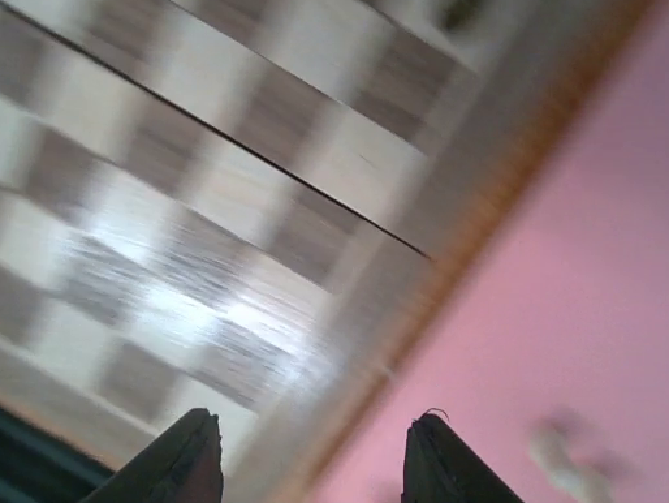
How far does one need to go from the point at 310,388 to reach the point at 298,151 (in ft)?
0.291

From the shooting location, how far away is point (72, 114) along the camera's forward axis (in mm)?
177

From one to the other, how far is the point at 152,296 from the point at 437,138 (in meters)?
0.118

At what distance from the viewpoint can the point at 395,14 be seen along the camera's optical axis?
0.535 feet

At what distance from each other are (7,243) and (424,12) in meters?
0.173

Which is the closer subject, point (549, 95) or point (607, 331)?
point (549, 95)

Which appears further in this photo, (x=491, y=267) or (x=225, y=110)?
(x=491, y=267)

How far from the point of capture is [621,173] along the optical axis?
0.186 metres

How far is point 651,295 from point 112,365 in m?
0.211

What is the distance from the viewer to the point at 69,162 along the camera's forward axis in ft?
0.593

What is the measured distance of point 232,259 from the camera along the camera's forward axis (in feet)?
0.606

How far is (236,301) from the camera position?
7.41 inches

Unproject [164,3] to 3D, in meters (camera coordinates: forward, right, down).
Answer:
(0.167, -0.056, -0.082)

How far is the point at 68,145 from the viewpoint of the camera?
17.9 cm

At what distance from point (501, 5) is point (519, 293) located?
0.335 feet

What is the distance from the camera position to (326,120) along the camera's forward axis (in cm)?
17.1

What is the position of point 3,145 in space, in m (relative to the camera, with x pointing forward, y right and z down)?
(0.181, -0.122, -0.039)

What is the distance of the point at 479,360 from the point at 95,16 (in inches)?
7.48

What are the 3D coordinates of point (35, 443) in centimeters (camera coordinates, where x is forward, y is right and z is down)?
(26.2, -16.0, 10.3)

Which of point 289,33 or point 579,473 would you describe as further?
point 579,473

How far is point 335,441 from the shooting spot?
222mm
